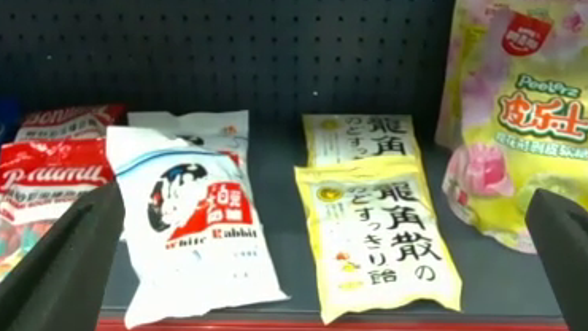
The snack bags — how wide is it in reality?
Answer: Roughly 4.7 in.
